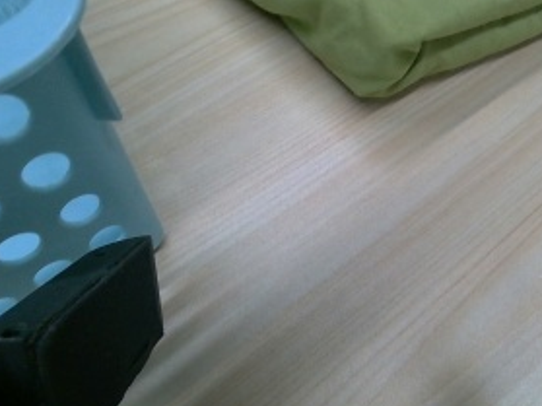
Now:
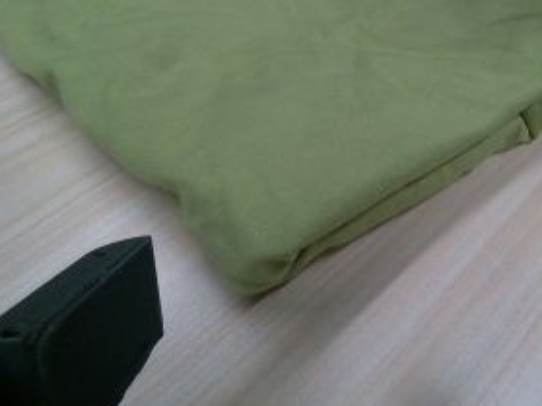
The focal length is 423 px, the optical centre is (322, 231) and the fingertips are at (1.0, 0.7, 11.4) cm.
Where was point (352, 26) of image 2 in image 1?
out of view
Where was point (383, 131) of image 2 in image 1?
out of view
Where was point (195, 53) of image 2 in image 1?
out of view
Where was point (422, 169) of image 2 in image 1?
[518, 6]
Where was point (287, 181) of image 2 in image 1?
out of view
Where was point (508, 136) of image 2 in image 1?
out of view
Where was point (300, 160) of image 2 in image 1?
out of view
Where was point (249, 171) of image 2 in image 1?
out of view
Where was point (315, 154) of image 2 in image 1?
out of view
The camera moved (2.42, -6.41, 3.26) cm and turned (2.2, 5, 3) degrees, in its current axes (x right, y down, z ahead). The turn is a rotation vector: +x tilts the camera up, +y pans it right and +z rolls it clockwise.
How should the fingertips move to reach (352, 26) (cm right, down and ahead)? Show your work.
In image 1: out of view, so can't triangulate
Depth by eye ≈ 19.3 cm
Right of the camera = (x - centre x) · depth / focal length = (352 - 322) · 19.3 / 423 = 1.4 cm
Down from the camera = (y - centre y) · depth / focal length = (26 - 231) · 19.3 / 423 = -9.4 cm
Offset = (right, down, depth) - fingertips = (1.4, -9.4, 19.3) - (1.0, 0.7, 11.4) = (0.4, -10.1, 7.9) cm
If I closed now, would that point be between the fingertips? no
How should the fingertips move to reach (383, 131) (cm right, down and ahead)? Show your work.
In image 1: out of view, so can't triangulate
Depth by eye ≈ 14.0 cm
Right of the camera = (x - centre x) · depth / focal length = (383 - 322) · 14.0 / 423 = 2.0 cm
Down from the camera = (y - centre y) · depth / focal length = (131 - 231) · 14.0 / 423 = -3.3 cm
Offset = (right, down, depth) - fingertips = (2.0, -3.3, 14.0) - (1.0, 0.7, 11.4) = (1.0, -4.0, 2.6) cm
If I closed now, would that point be between the fingertips? no
